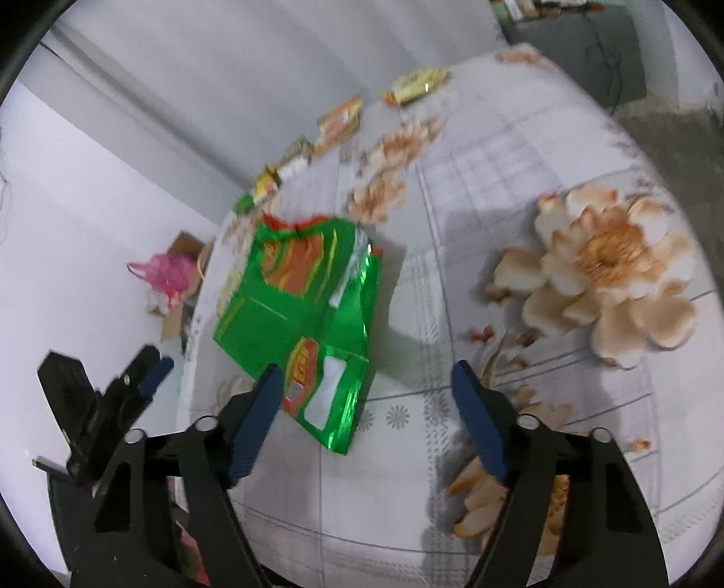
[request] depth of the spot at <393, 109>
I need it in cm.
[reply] It's about 35.3 centimeters away.
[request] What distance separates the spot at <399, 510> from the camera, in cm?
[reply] 13.2 centimeters, roughly.
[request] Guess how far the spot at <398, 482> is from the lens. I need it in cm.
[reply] Roughly 14.2 centimeters from the viewpoint.
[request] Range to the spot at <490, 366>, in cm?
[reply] I'd estimate 14.5 centimeters.
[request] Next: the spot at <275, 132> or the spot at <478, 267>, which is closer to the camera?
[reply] The nearer one is the spot at <478, 267>.
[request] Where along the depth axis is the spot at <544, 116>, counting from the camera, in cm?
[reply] I'd say 18.6 centimeters.
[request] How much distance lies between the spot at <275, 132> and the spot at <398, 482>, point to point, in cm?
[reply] I get 117.3 centimeters.
